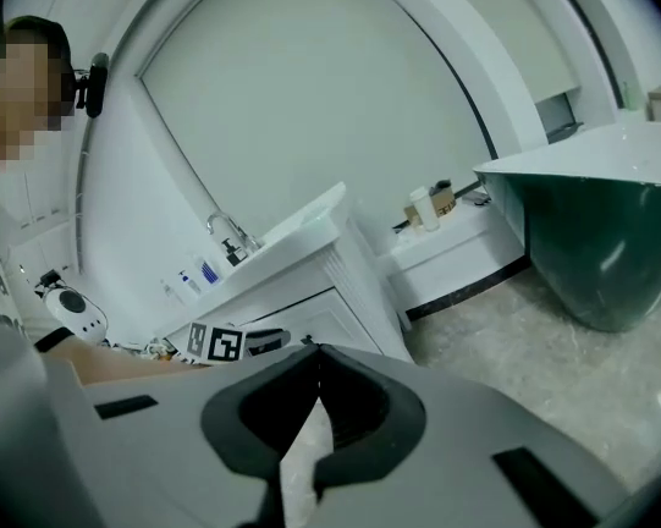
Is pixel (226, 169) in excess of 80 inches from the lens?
no

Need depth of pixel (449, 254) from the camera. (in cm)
approx. 77.0 centimeters

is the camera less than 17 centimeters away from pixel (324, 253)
no

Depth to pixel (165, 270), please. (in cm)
approx. 86.1 centimeters

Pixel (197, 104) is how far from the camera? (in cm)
approx. 71.4 centimeters

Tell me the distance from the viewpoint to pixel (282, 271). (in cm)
approx. 38.9 centimeters

